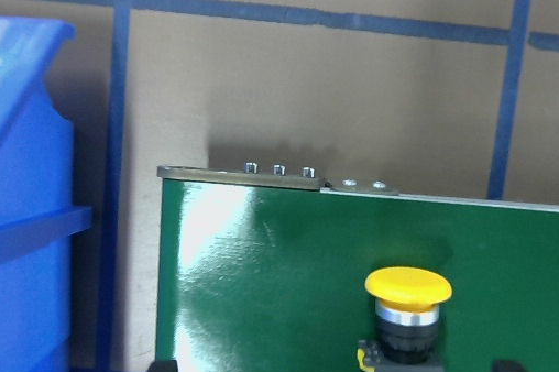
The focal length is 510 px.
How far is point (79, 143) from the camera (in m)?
0.318
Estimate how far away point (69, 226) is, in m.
0.288
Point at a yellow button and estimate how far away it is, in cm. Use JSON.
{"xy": [415, 290], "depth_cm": 24.9}
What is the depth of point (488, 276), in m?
0.256
